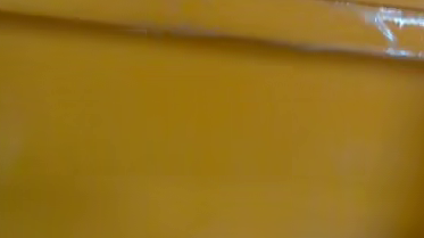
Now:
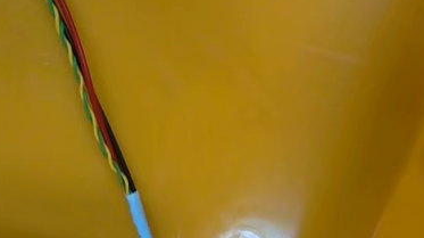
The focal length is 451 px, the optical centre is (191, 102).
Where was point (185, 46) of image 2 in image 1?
out of view
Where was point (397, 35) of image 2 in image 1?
out of view
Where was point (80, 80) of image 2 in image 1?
out of view
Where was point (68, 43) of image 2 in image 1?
out of view
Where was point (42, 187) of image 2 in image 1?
out of view
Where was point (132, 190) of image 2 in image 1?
out of view
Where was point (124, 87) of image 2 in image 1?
out of view
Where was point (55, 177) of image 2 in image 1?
out of view
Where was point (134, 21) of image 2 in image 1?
out of view
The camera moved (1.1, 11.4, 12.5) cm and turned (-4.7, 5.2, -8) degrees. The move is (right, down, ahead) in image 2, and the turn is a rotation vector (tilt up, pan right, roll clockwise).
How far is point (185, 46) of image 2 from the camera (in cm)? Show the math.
In image 1: out of view, so can't triangulate
Estimated depth ≈ 14.3 cm
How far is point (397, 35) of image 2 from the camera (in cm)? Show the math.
In image 1: out of view, so can't triangulate
Estimated depth ≈ 14.4 cm
